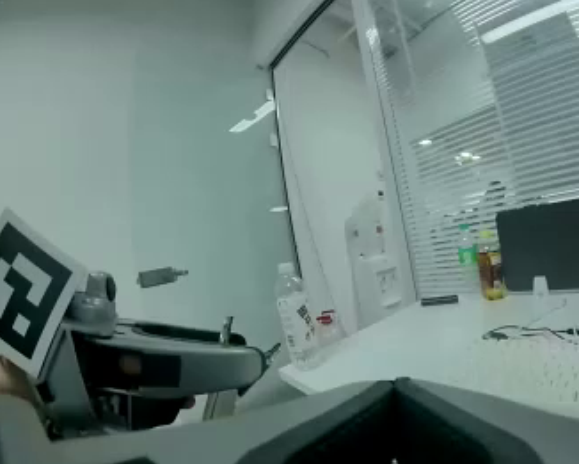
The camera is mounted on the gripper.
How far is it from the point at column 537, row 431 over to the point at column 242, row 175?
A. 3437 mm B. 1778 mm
B

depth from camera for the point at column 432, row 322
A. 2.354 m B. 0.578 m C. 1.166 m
B

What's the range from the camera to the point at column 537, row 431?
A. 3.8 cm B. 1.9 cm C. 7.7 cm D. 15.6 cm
A

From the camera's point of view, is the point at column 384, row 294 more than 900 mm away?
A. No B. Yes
B

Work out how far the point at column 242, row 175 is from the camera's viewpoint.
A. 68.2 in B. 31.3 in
A

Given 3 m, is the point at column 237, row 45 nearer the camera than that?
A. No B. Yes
B

